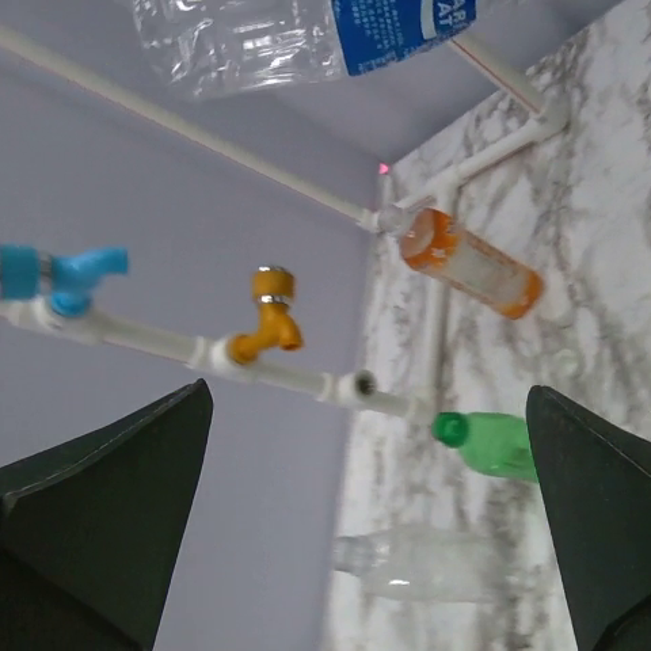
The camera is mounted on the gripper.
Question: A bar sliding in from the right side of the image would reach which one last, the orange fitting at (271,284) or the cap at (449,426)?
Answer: the orange fitting

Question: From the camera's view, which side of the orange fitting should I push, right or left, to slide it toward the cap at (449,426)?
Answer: left

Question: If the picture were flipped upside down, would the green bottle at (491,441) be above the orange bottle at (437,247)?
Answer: yes

